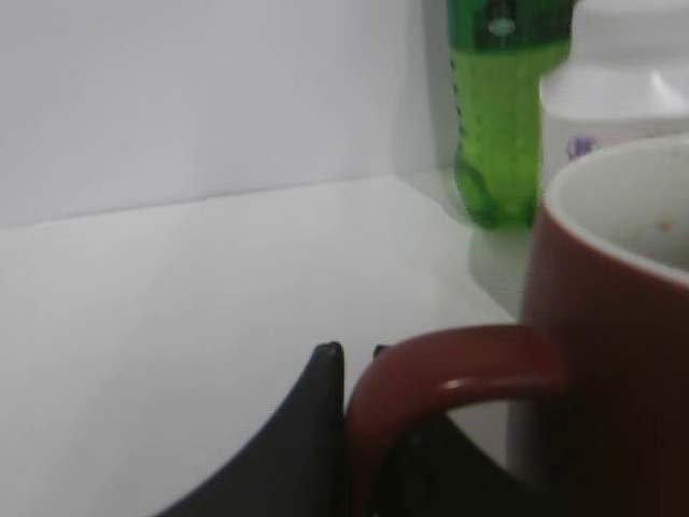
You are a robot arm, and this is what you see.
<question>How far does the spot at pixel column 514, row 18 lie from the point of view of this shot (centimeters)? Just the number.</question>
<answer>22.5</answer>
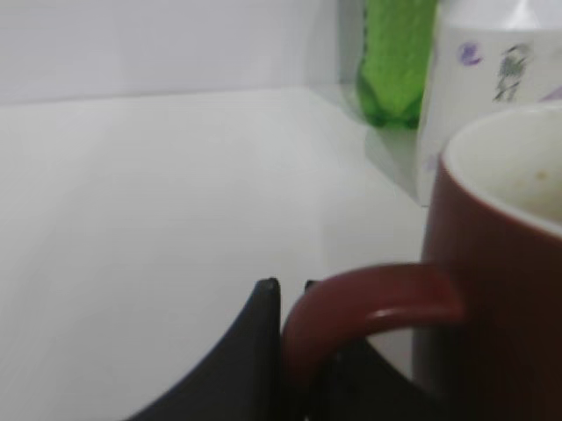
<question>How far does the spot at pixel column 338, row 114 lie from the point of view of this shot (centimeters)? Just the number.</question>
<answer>32.6</answer>
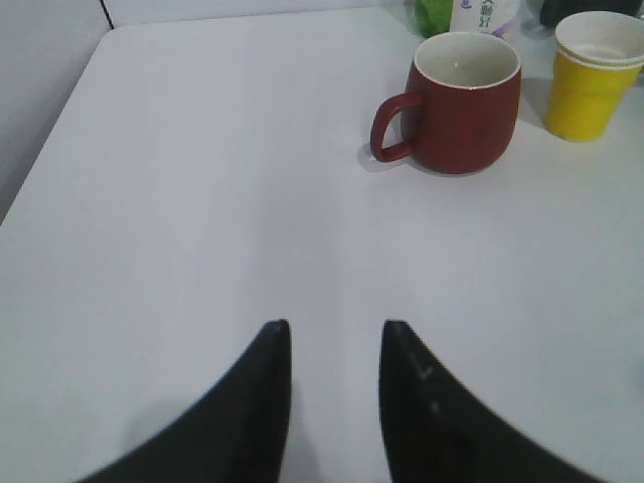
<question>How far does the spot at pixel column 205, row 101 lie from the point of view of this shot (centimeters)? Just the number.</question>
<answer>49.2</answer>
